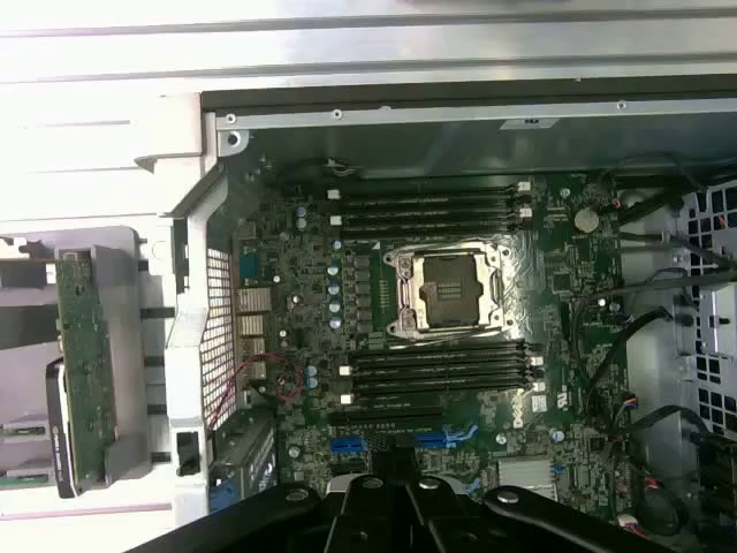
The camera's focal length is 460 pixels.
<question>For the log: distance between the point at <71, 376> and the point at <637, 362>? Report lengths in centimeters. A rough figure will do.</question>
<answer>Around 42 centimeters.</answer>
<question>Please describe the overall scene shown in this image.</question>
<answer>The image shows an opened computer chassis from above, with a large green circuit board mounted inside. Dark cables run along the right side, while a separate green circuit board rests in a grey holder on the left. Part of a black gripper is visible at the bottom edge.</answer>
<question>What depth does the camera see the processor socket at pixel <443, 289> at? Report lengths in centimeters. A rough figure will do.</question>
<answer>Around 36 centimeters.</answer>
<question>Please determine how far apart the processor socket at pixel <443, 289> and the spot at pixel <23, 432> are. Report lengths in centimeters. A rough figure will do.</question>
<answer>Around 34 centimeters.</answer>
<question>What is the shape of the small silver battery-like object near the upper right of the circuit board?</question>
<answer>Round and flat</answer>
<question>From where this photo was taken, how far away is the point at <60, 536>? Report lengths in centimeters. A rough figure will do.</question>
<answer>Around 37 centimeters.</answer>
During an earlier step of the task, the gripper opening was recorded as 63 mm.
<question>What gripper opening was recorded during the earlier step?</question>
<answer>The recorded gripper opening was 63 mm.</answer>
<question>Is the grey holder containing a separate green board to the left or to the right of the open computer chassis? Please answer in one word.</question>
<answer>Left</answer>
